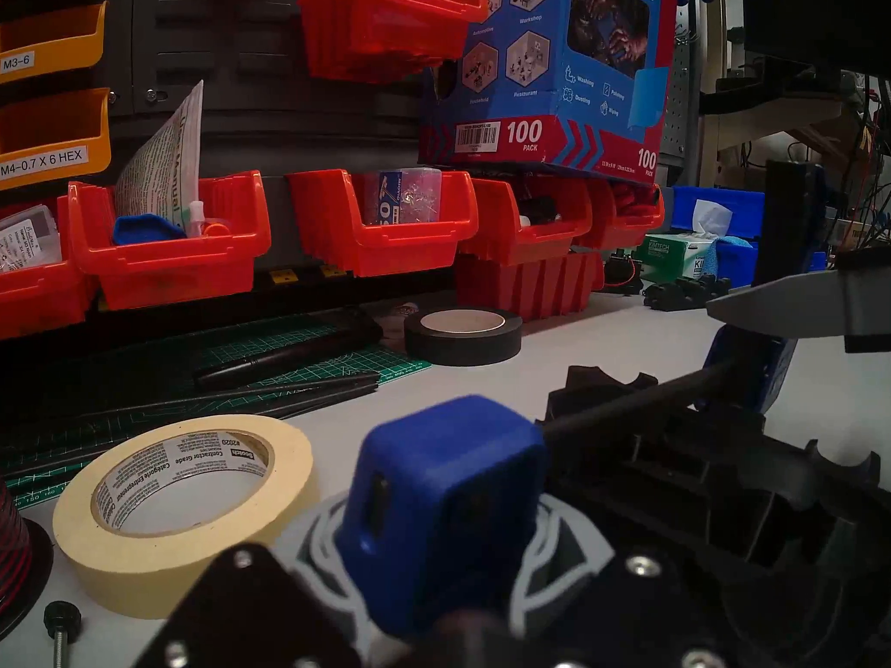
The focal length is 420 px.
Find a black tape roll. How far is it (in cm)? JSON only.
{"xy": [452, 335], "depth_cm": 34.9}
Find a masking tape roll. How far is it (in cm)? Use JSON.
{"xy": [137, 559], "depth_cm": 12.8}
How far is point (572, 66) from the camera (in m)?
0.30
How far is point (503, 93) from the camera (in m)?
0.33
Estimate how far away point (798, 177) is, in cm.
14.9
